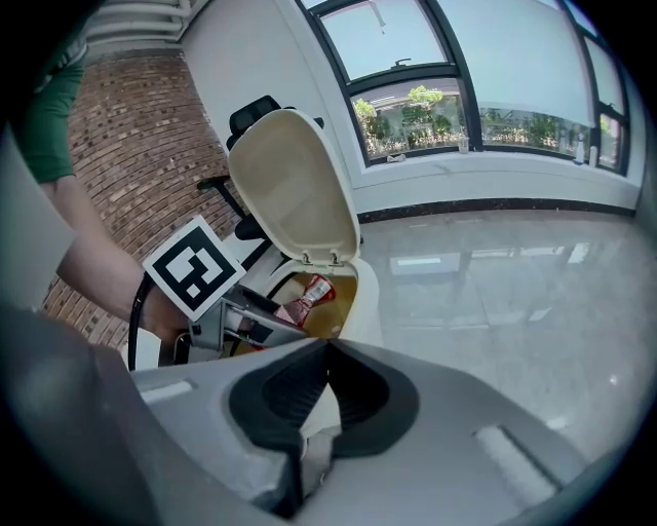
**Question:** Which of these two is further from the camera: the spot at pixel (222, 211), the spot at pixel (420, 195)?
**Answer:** the spot at pixel (222, 211)

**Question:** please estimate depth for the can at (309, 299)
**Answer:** about 19.6 centimeters

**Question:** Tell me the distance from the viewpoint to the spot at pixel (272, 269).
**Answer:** about 120.2 centimeters

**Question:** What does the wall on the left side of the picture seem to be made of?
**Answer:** It seems to be made of brick.

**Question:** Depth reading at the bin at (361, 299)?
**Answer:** about 19.1 centimeters

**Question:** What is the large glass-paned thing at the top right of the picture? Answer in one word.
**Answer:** Window

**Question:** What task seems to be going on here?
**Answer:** Someone seems to be using a gripper to drop a crushed red item into an open container.

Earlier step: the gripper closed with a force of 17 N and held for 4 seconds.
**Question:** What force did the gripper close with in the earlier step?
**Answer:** 17 N

